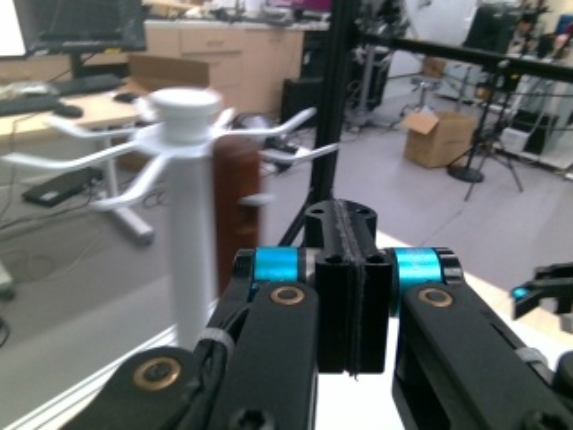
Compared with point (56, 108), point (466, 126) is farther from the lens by 5.0 ft.
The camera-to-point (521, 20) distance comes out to 10.4 ft.
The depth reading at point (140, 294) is 5.1 ft.
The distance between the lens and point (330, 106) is 4.9 ft.
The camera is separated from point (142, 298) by 5.0 ft.
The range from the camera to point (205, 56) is 9.2 ft.
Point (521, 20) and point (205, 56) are 8.6 ft apart.
